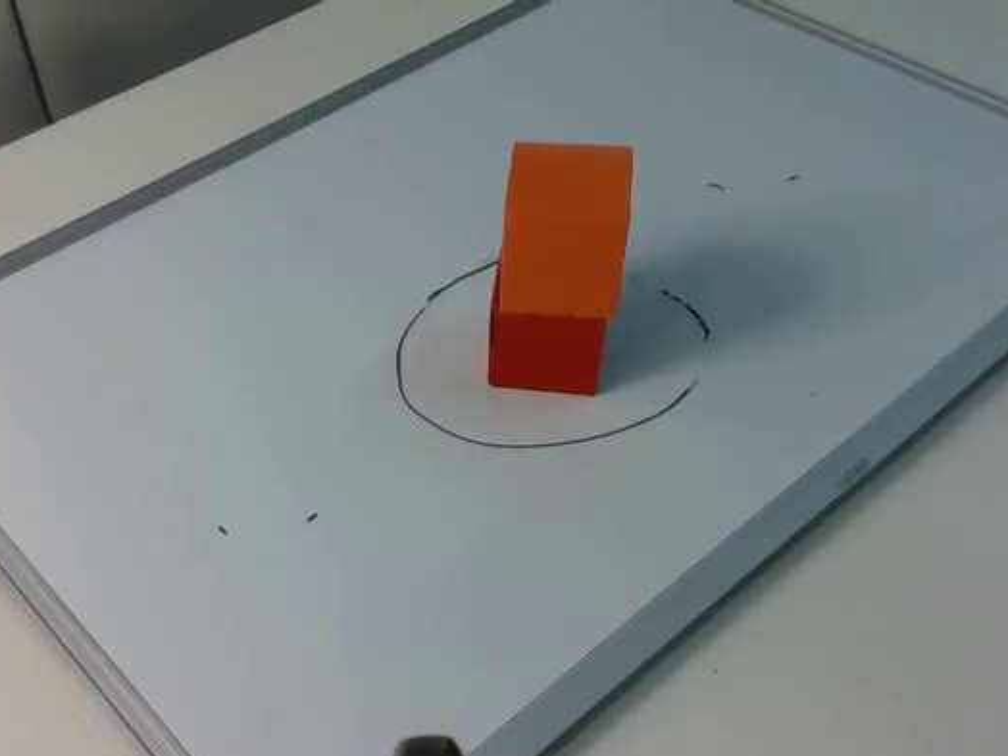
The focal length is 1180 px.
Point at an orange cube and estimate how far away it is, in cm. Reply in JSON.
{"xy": [568, 231], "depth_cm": 47.6}
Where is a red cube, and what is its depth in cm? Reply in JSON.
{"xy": [543, 351], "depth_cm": 51.8}
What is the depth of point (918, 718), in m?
0.432
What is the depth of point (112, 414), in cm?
54.8
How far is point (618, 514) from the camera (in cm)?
49.2
